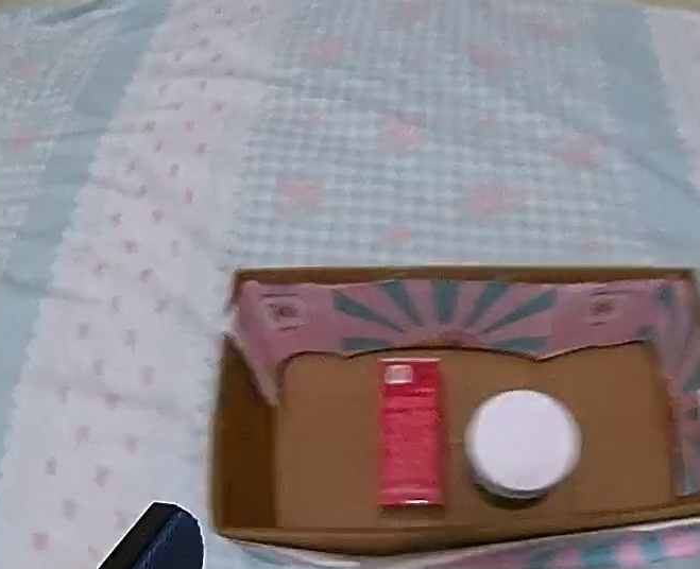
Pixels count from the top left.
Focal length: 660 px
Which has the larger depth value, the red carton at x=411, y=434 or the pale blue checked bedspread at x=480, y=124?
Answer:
pale blue checked bedspread
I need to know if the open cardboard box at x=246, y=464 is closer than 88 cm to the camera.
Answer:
Yes
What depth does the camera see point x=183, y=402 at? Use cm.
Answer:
47.9
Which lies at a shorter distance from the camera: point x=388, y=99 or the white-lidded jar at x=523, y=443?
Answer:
white-lidded jar at x=523, y=443
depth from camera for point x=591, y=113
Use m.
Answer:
0.626
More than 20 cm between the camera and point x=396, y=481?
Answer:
Yes
